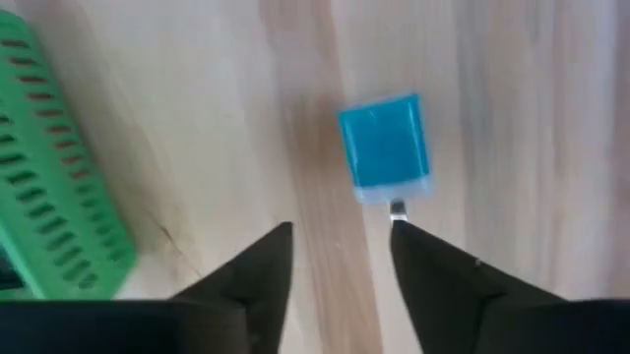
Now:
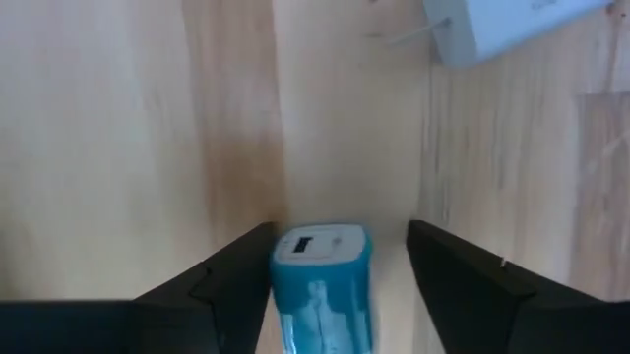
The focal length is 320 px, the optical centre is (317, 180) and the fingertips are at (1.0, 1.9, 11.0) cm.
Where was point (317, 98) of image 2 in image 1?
out of view
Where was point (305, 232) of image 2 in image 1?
[363, 107]
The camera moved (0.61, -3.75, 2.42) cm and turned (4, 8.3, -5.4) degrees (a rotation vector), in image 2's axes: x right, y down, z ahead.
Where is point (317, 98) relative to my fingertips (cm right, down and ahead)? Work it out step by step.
Same point in image 1: out of view, so can't triangulate
Depth ≈ 9.7 cm
Right of the camera = (x - centre x) · depth / focal length = (317 - 317) · 9.7 / 320 = 0.0 cm
Down from the camera = (y - centre y) · depth / focal length = (98 - 180) · 9.7 / 320 = -2.5 cm
Offset = (right, down, depth) - fingertips = (0.0, -2.5, 9.7) - (1.0, 1.9, 11.0) = (-1.0, -4.4, -1.3) cm
Would the fingertips close on that exact spot? no
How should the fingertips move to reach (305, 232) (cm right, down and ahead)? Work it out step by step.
Same point in image 1: (363, 107)
Lens distortion: small
Without the rotation = (363, 107) rotated by (-4, -8.3, 5.4) degrees = (322, 133)
Disparity in y = 133 - 232 = -99 px
Pixels from centre = 133 - 180 = -47 px
Depth = (focal length · move down - pixels from centre · move ahead) / disparity = (320 · (-3.75) - (-47) · 2.42) / (-99) = (-1200 - (-113.74)) / (-99) = -1086.26 / (-99) = 11.0 cm
Right of the camera = (x - centre x) · depth / focal length = (305 - 317) · 11.0 / 320 = -0.4 cm
Down from the camera = (y - centre y) · depth / focal length = (232 - 180) · 11.0 / 320 = 1.8 cm
Offset = (right, down, depth) - fingertips = (-0.4, 1.8, 11.0) - (1.0, 1.9, 11.0) = (-1.4, -0.1, 0.0) cm
Would the fingertips close on that exact spot? yes
